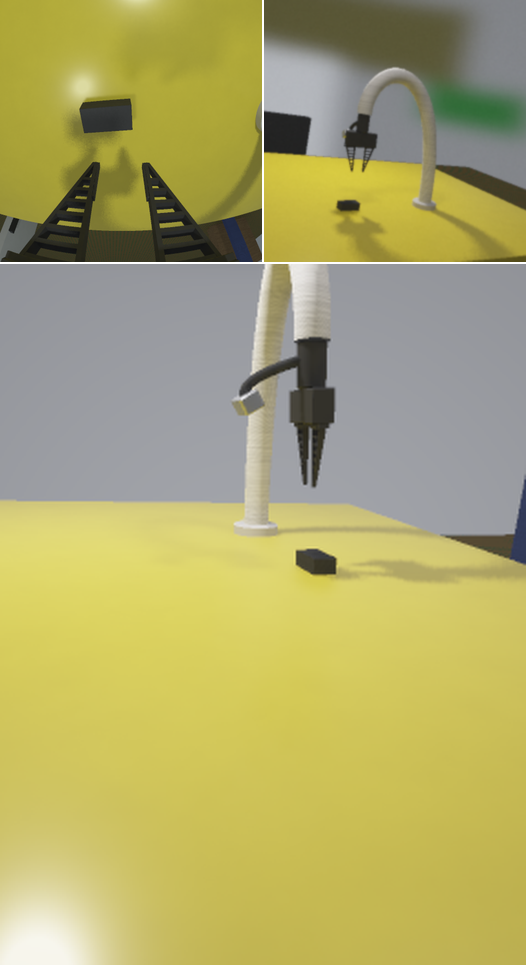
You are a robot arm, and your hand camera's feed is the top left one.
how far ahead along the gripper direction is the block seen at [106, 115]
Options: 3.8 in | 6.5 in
3.8 in
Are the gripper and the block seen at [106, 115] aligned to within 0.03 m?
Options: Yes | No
Yes
